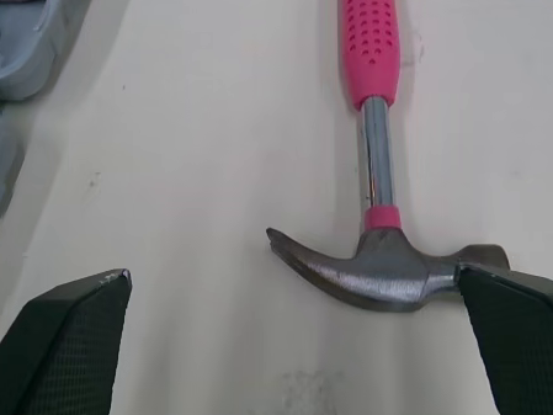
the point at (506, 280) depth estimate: 8.8 centimetres
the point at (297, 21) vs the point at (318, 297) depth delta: 5.2 centimetres
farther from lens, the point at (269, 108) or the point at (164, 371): the point at (269, 108)
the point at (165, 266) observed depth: 17.6 centimetres
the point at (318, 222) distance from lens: 17.7 centimetres
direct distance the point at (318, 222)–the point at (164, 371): 7.5 centimetres
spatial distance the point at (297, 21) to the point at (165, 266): 12.2 centimetres
